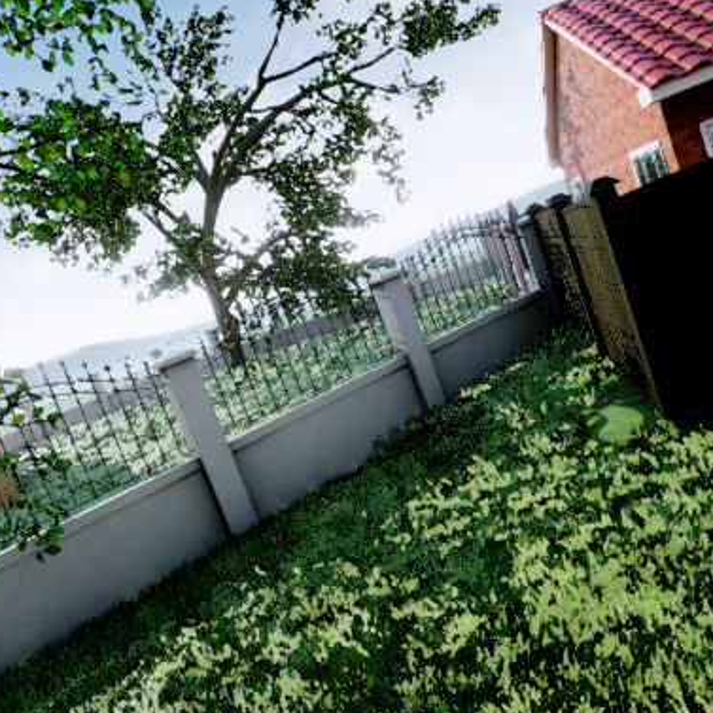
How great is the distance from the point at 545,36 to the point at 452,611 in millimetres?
15684

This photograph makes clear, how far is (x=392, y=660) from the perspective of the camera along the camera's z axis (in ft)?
14.3

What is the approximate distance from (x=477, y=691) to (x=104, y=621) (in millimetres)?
4614

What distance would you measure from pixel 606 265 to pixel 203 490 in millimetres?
5626

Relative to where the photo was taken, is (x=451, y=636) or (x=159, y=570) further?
(x=159, y=570)

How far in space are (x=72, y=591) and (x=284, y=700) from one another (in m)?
3.67

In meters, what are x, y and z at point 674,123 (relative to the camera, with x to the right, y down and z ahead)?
(5.64, -4.14, 10.90)

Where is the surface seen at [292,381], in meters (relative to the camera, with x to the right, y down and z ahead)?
(-2.04, 0.77, 18.88)

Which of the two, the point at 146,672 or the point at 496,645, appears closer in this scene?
the point at 496,645

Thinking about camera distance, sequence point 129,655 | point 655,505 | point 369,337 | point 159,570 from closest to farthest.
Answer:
1. point 655,505
2. point 129,655
3. point 159,570
4. point 369,337

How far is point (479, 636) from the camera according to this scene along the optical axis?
445 centimetres

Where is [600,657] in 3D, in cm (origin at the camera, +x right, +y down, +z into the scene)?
(147, 182, 375)

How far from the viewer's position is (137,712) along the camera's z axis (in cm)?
479

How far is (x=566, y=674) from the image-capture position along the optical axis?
12.3ft

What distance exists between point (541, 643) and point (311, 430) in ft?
16.2

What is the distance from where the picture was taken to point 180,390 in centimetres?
757

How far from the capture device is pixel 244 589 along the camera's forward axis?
20.2ft

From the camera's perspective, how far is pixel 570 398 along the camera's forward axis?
7718mm

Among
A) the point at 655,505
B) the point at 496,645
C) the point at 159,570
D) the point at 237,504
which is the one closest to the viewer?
the point at 496,645

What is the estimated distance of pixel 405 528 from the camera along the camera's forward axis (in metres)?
6.48

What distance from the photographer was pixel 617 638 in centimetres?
381

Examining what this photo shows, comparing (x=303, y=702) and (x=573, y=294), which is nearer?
(x=303, y=702)

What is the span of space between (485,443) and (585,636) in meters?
3.99
